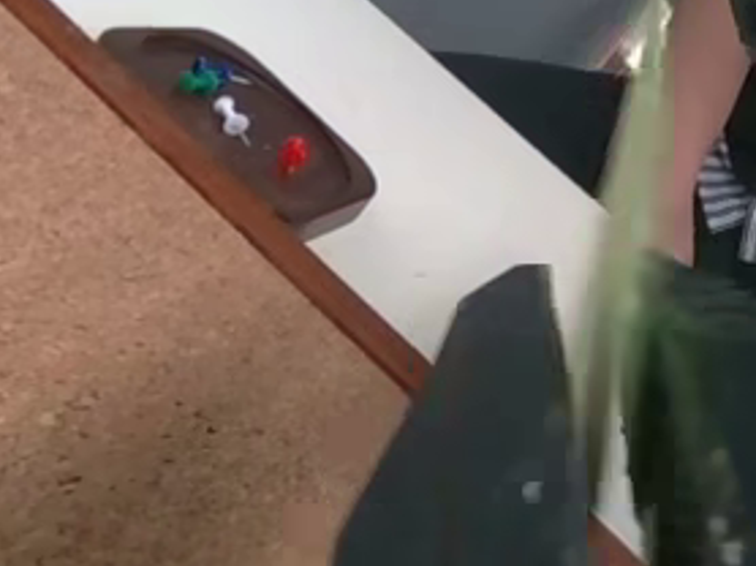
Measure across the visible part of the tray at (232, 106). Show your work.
Actual size ≈ 9.3 cm
Endpoints: (151, 28), (345, 214)
Size in pixels = √((345 − 151)² + (214 − 28)²) = 269 px
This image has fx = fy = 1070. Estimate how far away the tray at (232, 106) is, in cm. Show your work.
Depth = focal length × actual size / size in pixels = 1070 × 9.3 / 269 = 37.0 cm
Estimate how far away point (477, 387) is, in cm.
7.6
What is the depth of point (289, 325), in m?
0.274
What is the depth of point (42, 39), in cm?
30.1
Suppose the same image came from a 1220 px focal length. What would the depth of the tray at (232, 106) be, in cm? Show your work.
Depth = focal length × actual size / size in pixels = 1220 × 9.3 / 269 = 42.2 cm
